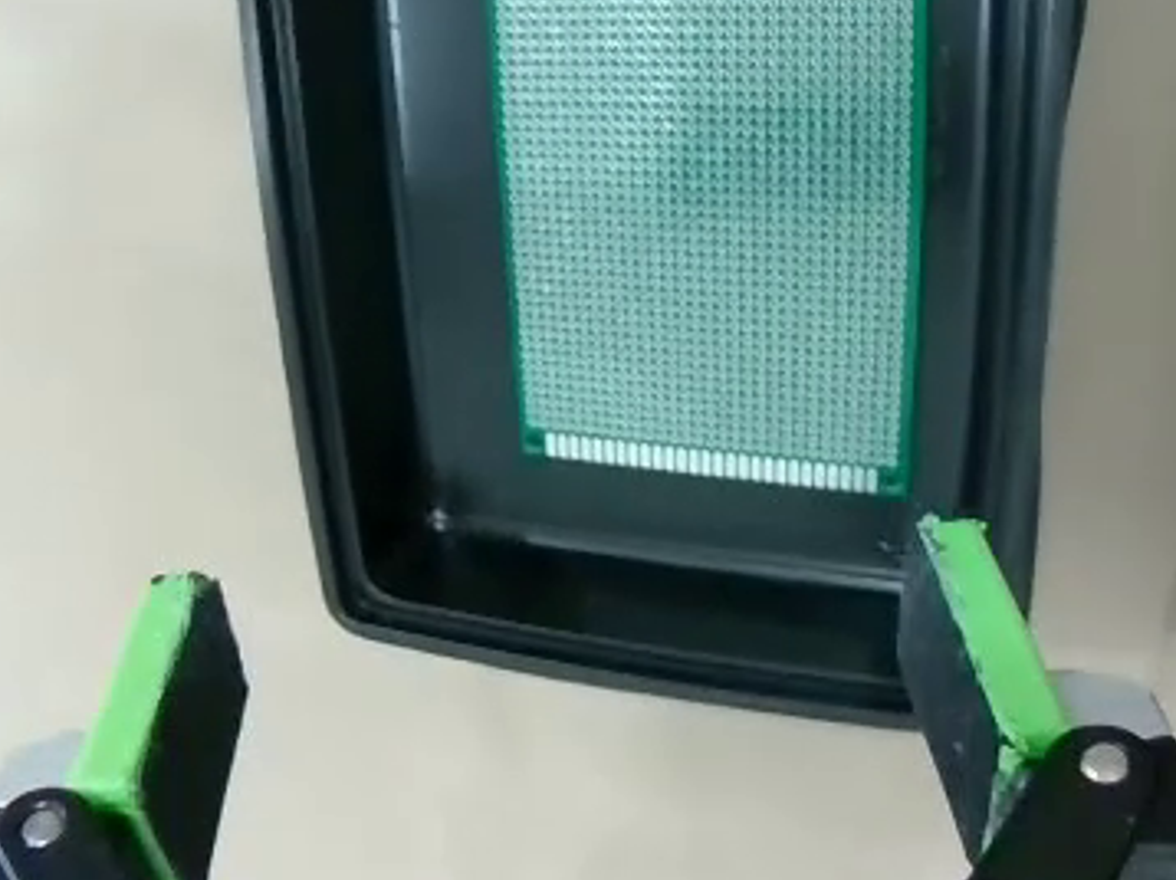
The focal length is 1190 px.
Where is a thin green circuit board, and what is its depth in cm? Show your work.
Pixel: (707, 11)
Opposite edges: (500, 172), (921, 172)
Apparent size = 921 − 500 = 421 px
True size ≈ 7.8 cm
Depth = focal length × true size / apparent size = 1190 × 7.8 / 421 = 22.0 cm
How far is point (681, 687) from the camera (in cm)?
21.8
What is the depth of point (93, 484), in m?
0.294
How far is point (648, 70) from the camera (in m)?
0.209
